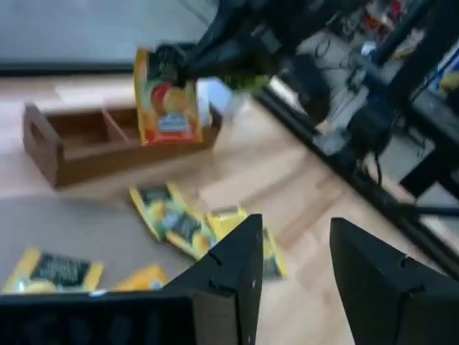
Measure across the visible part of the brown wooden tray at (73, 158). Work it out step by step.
Real size ≈ 23.3 cm
Opposite edges: (24, 145), (205, 149)
Apparent size = √((205 − 24)² + (149 − 145)²) = 181 px
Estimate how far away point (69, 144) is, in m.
0.376
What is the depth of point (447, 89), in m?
1.091
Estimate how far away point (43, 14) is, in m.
2.061
